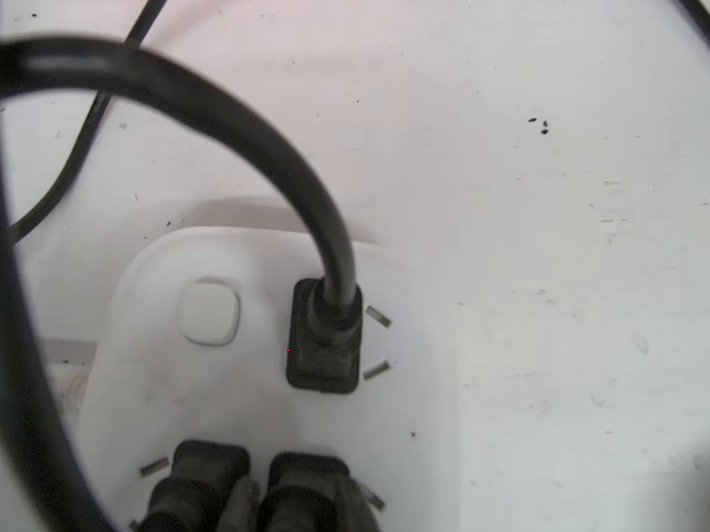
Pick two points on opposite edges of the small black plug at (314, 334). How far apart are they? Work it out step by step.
Actual size ≈ 1.8 cm
Opposite edges: (289, 332), (360, 339)
Apparent size = √((360 − 289)² + (339 − 332)²) = 71 px
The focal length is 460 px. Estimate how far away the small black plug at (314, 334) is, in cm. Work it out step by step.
Depth = focal length × actual size / apparent size = 460 × 1.8 / 71 = 11.7 cm
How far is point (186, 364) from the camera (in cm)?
12.1
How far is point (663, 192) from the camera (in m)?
0.168
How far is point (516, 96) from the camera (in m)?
0.183
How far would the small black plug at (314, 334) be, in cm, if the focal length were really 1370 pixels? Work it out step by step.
Depth = focal length × actual size / apparent size = 1370 × 1.8 / 71 = 34.7 cm
